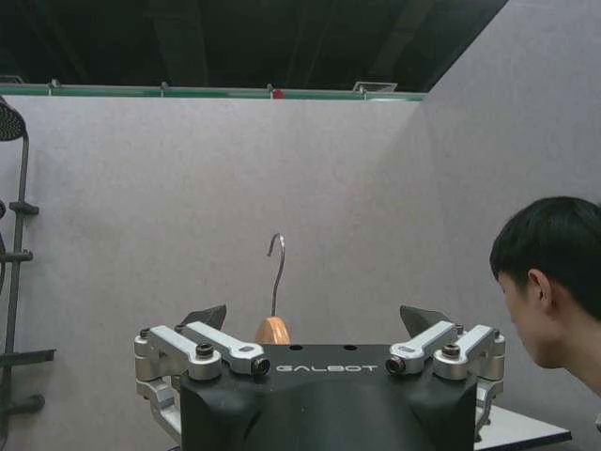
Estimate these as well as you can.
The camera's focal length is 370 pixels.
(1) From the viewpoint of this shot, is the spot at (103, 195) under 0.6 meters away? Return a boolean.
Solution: false
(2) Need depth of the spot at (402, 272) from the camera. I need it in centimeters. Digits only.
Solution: 162.9
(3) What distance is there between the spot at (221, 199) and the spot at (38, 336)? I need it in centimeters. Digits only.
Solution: 83.8
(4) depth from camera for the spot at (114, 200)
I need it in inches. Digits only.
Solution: 58.3
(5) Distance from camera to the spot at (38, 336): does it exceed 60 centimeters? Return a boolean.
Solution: true
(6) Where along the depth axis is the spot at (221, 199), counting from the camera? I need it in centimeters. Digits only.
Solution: 156.2
